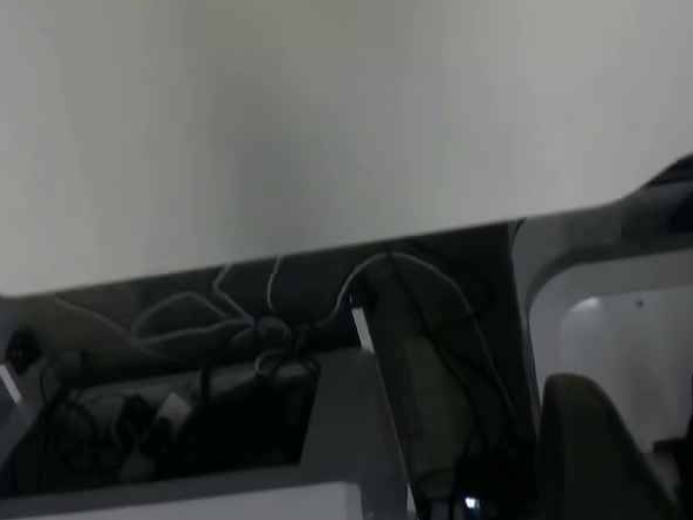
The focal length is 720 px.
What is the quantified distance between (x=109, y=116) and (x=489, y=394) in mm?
1196

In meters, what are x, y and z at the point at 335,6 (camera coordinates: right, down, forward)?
(-0.006, -0.134, 0.383)

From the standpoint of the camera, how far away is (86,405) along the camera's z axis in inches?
58.79

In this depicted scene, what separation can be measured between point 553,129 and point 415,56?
86 mm

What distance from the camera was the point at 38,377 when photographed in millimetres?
1580

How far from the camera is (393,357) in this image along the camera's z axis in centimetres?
146.4

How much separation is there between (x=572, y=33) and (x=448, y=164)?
0.308 feet

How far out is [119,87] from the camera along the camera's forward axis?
41.4 cm

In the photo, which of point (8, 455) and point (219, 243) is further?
point (8, 455)

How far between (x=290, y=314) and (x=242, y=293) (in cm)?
10.5

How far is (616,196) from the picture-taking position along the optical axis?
0.410m

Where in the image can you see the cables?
(264, 326)

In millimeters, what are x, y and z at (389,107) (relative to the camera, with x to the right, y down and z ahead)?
(24, -85, 403)

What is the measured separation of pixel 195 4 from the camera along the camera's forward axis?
1.280 ft

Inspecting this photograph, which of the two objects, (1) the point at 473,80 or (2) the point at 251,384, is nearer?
(1) the point at 473,80

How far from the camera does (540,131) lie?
0.400m

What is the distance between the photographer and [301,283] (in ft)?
4.675
